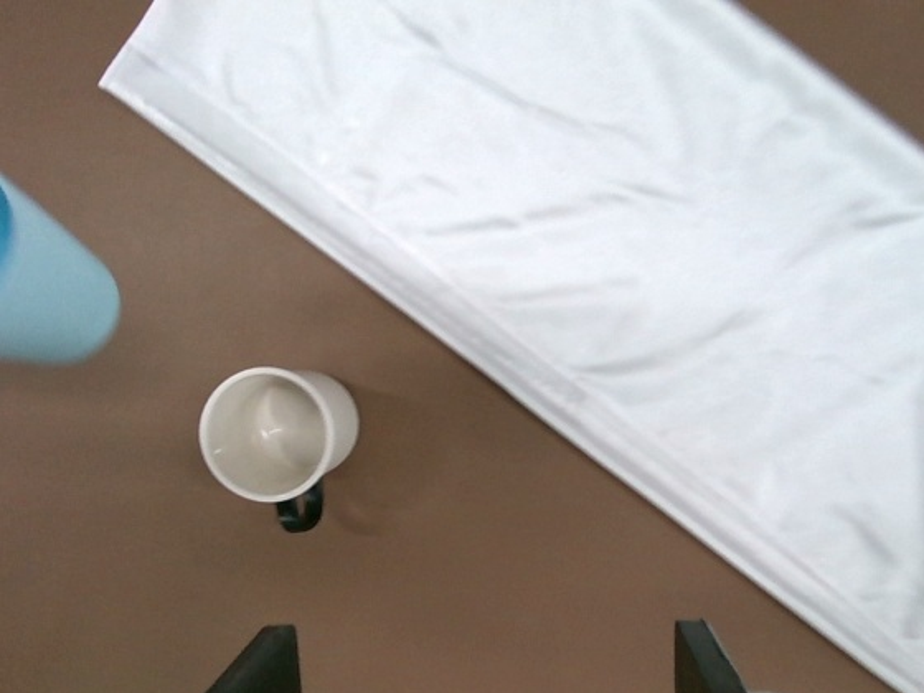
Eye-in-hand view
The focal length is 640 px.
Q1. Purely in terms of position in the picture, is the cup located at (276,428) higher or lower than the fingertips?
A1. higher

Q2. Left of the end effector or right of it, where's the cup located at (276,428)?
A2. left

